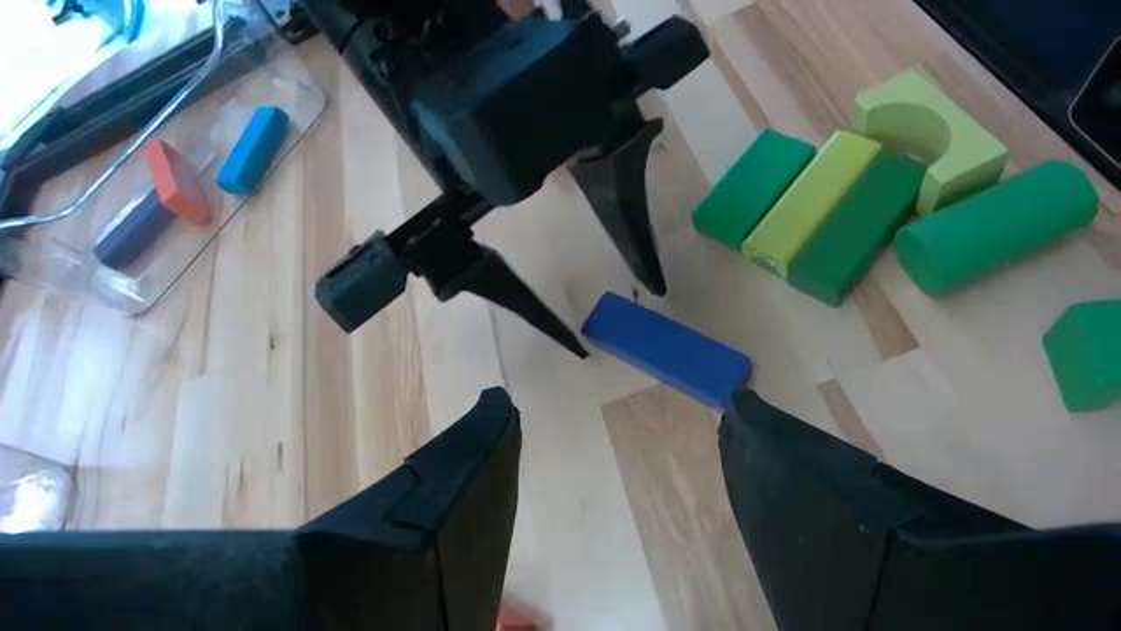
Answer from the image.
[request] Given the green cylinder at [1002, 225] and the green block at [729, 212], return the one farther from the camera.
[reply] The green block
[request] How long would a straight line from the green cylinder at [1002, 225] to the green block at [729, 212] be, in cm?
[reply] 10.6 centimeters
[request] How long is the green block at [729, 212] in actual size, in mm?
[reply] 64 millimeters
